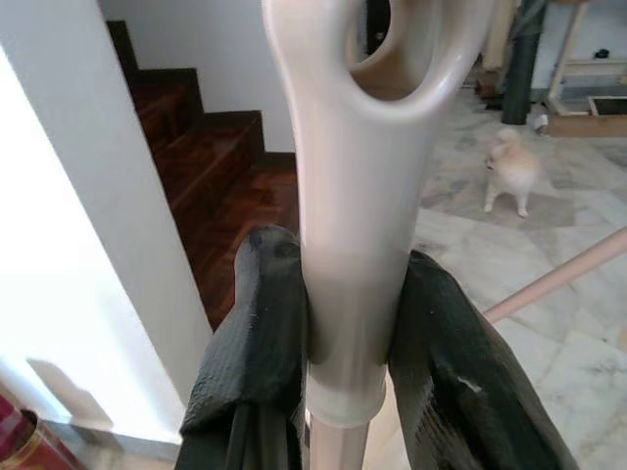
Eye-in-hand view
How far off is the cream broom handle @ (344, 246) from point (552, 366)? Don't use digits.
One hundred eight centimetres.

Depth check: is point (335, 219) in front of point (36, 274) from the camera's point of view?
Yes.

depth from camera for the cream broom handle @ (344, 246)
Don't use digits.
Seven centimetres.

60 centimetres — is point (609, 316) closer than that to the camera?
No.

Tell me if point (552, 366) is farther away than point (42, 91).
Yes.

